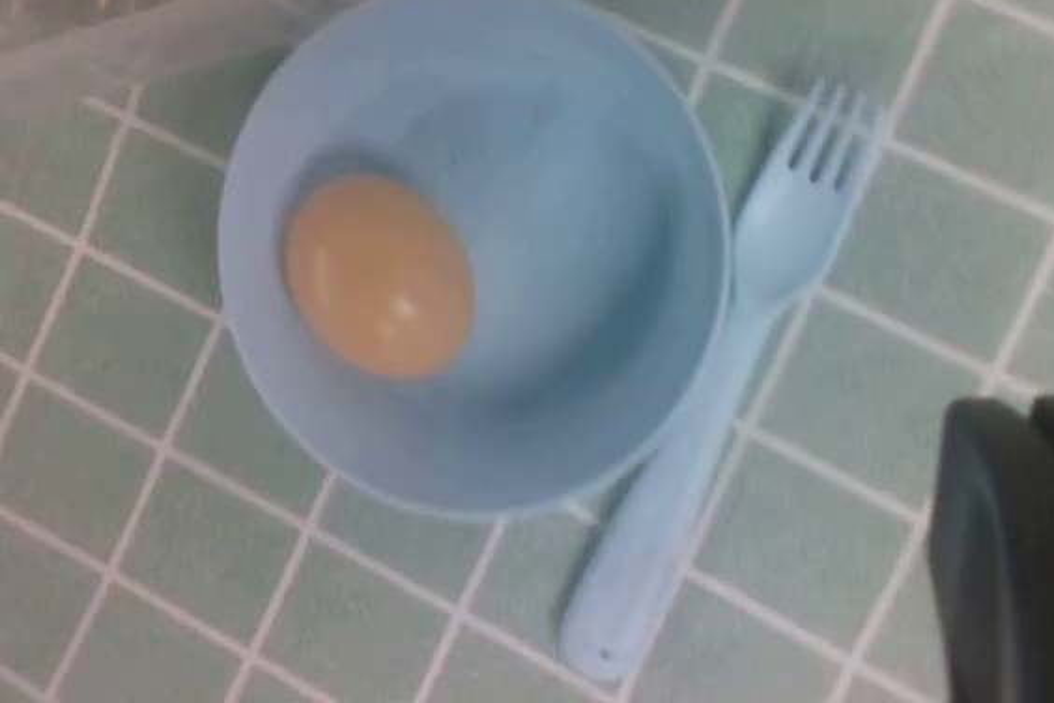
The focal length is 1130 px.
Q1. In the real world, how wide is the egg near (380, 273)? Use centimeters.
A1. approx. 4.2 centimeters

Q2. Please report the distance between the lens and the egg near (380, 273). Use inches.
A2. approx. 10.6 inches

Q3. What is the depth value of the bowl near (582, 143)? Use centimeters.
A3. approx. 29.6 centimeters

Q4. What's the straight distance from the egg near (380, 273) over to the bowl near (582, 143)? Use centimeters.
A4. approx. 6.5 centimeters

